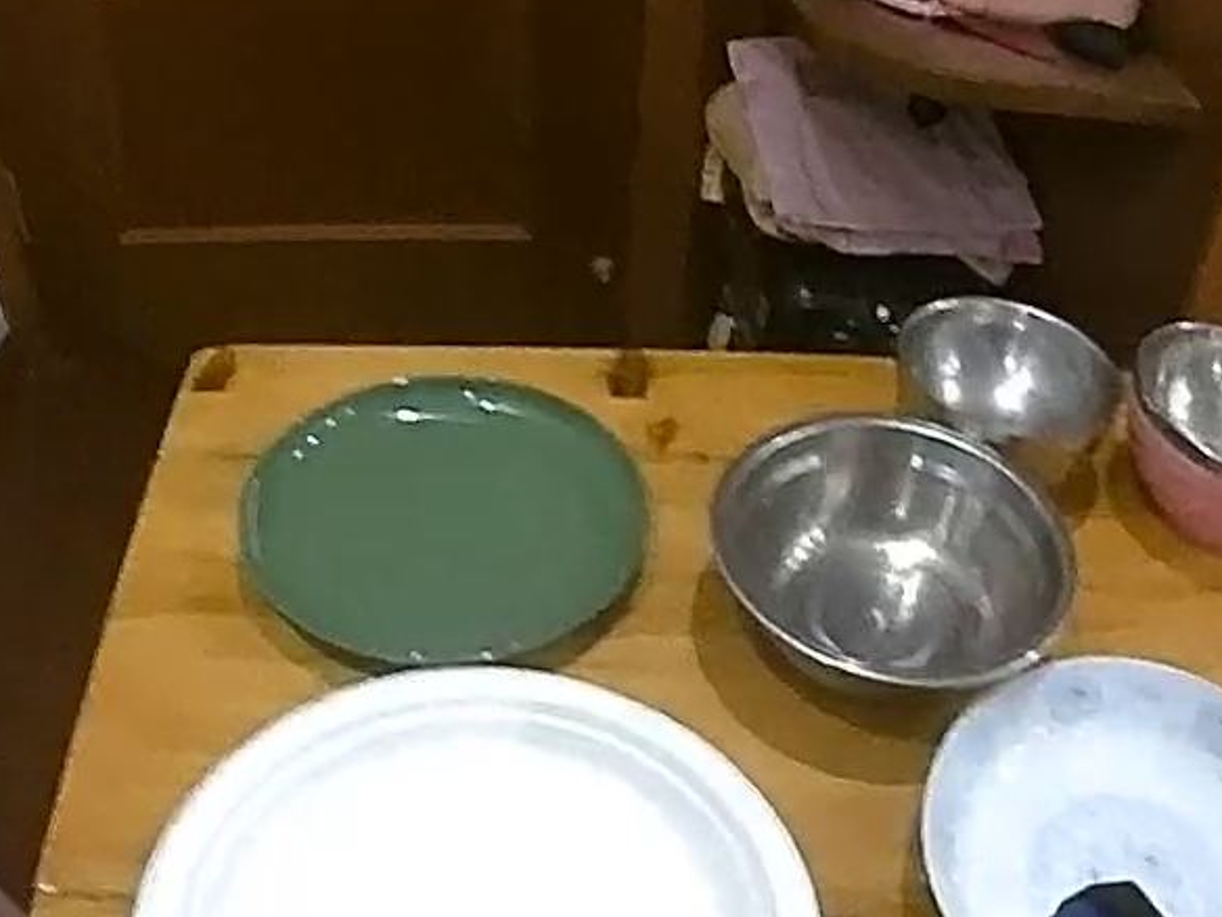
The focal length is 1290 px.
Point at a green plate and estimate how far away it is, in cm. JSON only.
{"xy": [440, 520], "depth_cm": 57.2}
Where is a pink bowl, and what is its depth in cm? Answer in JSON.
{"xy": [1218, 511], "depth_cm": 52.1}
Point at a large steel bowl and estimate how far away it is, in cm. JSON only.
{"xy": [881, 549], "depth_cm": 54.5}
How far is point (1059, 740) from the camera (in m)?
0.47
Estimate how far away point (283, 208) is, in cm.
160.7
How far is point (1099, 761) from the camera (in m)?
0.46
